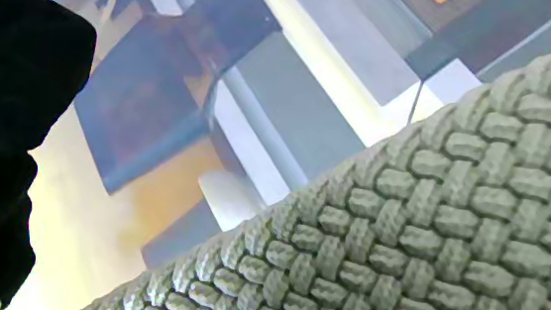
camera to pixel <188, 199> longer than camera to pixel <410, 198>?
Answer: yes
Checking: how far is pixel <450, 4> from pixel <188, 199>? Roughly is fine.
Answer: The Euclidean distance from pixel <450, 4> to pixel <188, 199> measures 0.29 meters.
Where along the depth axis is pixel <16, 169>, counting from the camera? Roughly is fine.
Answer: The distance between the lens and pixel <16, 169> is 0.13 meters.
Tell me how far it is between pixel <545, 279> and pixel <16, 169>. Roughly is fine.
Answer: The real-world distance between pixel <545, 279> and pixel <16, 169> is approximately 0.12 meters.
Pixel <256, 280> or pixel <377, 53>: which one is nearer the camera?
Answer: For pixel <256, 280> versus pixel <377, 53>, closer to the camera is pixel <256, 280>.
